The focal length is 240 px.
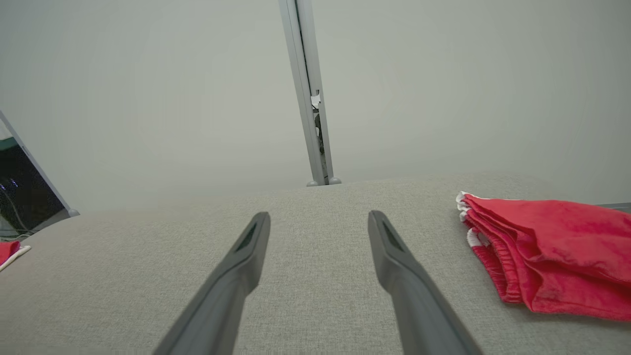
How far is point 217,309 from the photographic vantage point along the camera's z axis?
0.06 meters

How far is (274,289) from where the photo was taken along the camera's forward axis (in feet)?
0.84

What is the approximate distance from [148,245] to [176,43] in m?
0.53

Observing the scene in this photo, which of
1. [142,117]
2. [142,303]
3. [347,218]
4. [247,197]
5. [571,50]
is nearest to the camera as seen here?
[142,303]

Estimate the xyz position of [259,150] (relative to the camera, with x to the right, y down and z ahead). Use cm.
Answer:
(-17.0, -14.2, 73.5)

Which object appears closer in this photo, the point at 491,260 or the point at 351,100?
the point at 491,260

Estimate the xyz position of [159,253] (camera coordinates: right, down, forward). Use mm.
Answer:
(-220, 79, 343)

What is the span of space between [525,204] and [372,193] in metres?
0.20

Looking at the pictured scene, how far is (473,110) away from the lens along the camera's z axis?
24.71 inches

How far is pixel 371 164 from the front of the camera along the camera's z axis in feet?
2.42

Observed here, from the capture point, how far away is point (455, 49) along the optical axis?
0.56m

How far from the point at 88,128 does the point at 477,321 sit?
1.05m

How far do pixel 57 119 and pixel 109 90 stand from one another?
237mm

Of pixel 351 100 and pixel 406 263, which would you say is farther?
pixel 351 100

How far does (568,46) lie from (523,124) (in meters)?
0.19

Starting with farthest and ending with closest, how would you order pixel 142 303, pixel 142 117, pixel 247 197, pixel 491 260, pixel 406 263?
pixel 142 117 → pixel 247 197 → pixel 142 303 → pixel 491 260 → pixel 406 263

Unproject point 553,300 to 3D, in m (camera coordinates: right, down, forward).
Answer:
(0.186, 0.080, 0.181)

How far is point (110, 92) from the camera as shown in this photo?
676mm

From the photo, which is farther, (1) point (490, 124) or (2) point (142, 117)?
(2) point (142, 117)

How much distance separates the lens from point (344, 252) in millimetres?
288

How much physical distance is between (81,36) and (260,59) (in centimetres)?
48.0

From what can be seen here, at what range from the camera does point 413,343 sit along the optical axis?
0.06m

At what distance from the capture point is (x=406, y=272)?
0.07 metres
